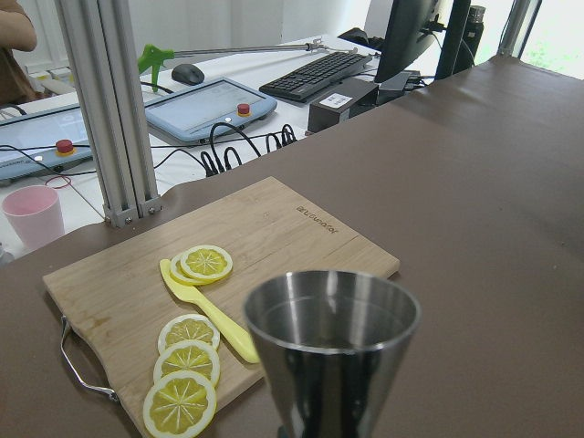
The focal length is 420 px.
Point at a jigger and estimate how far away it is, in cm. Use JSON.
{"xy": [331, 332], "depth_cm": 16.9}
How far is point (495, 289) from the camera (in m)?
0.509
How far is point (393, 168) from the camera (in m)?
0.713
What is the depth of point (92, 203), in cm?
75.5
